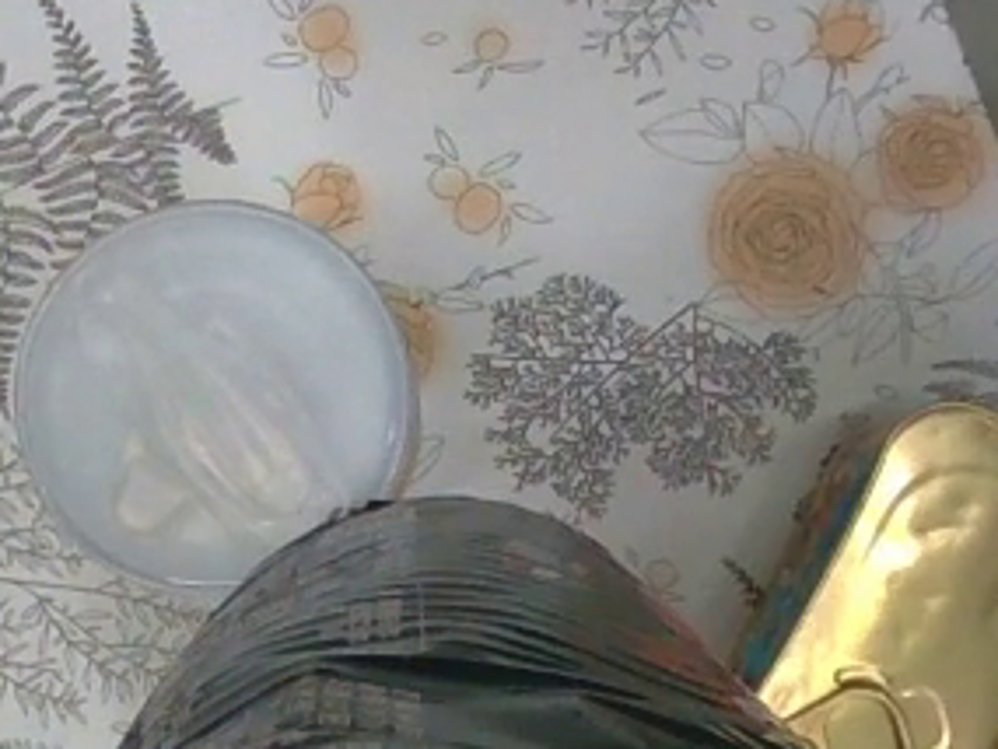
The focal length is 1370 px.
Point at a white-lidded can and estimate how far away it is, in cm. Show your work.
Location: (211, 400)
Opposite edges: (40, 485), (377, 290)
Span in the image = sqrt((377 - 40)**2 + (485 - 290)**2) = 389 px
Physical span ~ 7.4 cm
Depth = focal length * physical span / span in the image = 1370 * 7.4 / 389 = 26.1 cm
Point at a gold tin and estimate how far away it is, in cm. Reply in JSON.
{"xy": [936, 617], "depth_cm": 28.8}
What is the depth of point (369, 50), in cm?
35.0
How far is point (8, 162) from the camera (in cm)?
35.0
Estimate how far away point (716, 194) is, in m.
0.345
